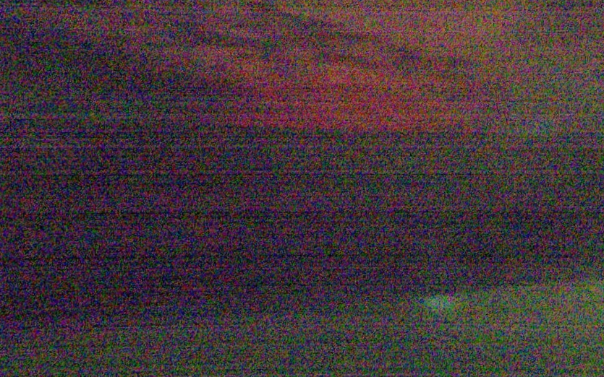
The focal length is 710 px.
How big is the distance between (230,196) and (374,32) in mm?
25606

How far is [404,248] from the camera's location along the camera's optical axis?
4.79 m

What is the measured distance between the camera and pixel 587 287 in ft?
11.2

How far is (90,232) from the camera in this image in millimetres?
3278

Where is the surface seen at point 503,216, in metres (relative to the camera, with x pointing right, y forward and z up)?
(1.50, 5.16, -0.20)

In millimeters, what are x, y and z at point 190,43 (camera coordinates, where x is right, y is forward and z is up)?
(-4407, 29249, 5625)

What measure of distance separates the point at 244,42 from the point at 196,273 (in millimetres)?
26609

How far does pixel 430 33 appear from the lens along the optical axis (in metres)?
28.8

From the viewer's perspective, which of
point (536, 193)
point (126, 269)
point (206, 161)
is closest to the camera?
point (126, 269)

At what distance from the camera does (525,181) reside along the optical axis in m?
5.18

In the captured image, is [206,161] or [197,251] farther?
[206,161]

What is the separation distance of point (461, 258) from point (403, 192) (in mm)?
584

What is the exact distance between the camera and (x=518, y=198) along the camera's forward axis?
5.19 m

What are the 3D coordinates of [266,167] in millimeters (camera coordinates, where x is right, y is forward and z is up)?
(-210, 4496, 127)

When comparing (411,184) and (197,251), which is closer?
(197,251)

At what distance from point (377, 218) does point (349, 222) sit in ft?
0.68

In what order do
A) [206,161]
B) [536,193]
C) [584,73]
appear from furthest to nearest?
[584,73]
[536,193]
[206,161]

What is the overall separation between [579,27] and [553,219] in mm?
28467

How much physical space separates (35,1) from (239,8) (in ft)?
25.6

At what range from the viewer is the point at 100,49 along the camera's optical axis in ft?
89.2

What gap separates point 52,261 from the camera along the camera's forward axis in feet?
10.2

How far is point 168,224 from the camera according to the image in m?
3.53

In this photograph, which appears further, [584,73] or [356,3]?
[584,73]
